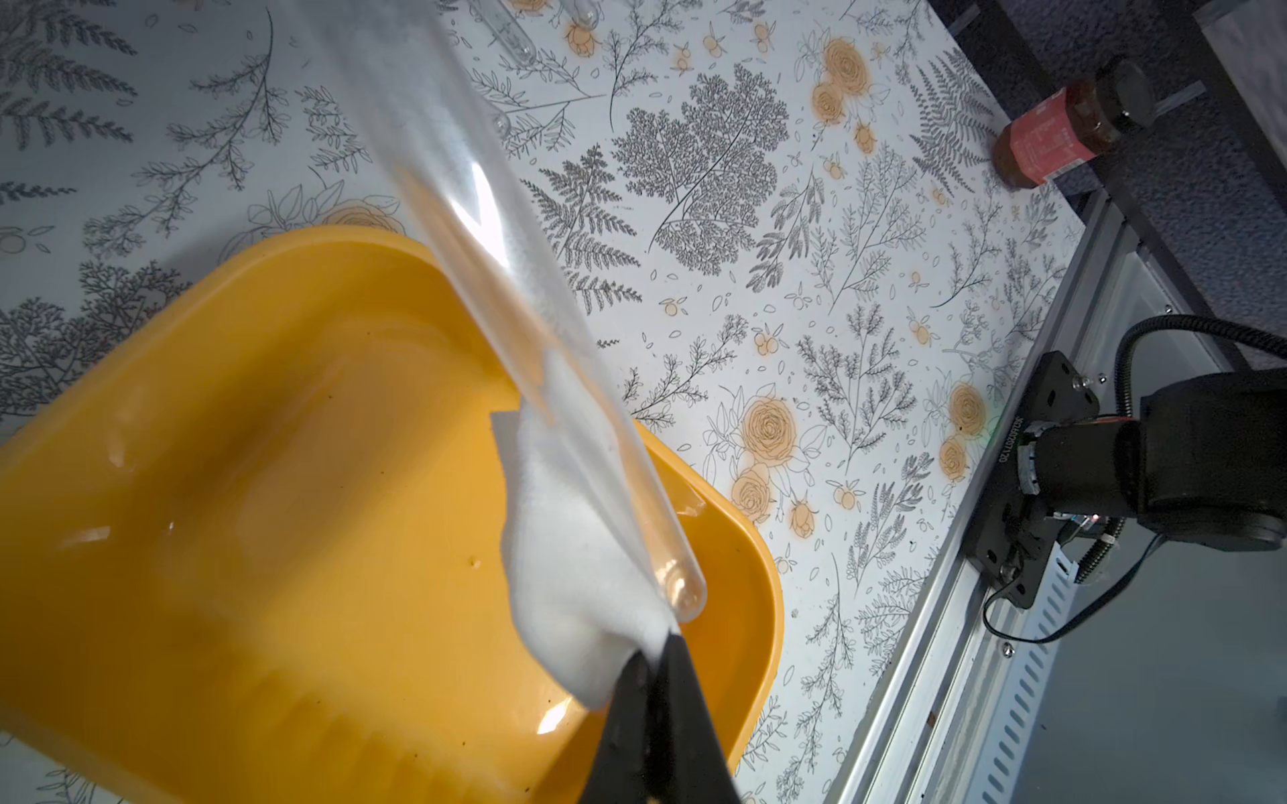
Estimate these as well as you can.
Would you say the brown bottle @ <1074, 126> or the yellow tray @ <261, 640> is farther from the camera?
the brown bottle

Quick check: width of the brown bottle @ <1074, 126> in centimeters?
around 5.5 cm

